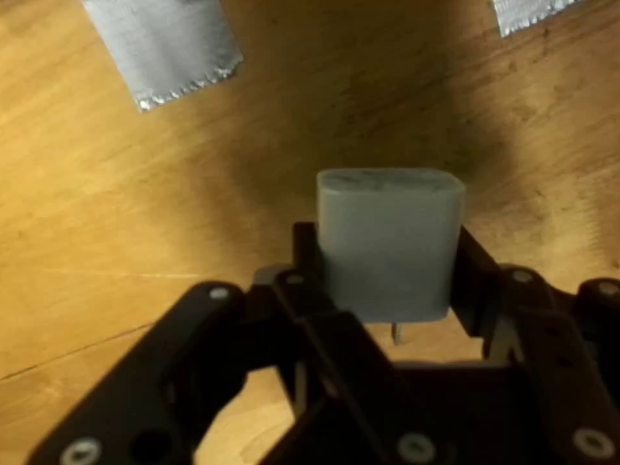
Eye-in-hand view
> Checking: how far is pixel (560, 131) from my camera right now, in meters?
About 0.20 meters
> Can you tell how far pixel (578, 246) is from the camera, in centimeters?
About 23 centimeters
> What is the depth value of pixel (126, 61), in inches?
About 7 inches
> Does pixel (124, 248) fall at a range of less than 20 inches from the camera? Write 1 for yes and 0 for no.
1
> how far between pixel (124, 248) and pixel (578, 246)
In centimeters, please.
About 22 centimeters
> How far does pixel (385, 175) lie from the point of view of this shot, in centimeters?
About 15 centimeters
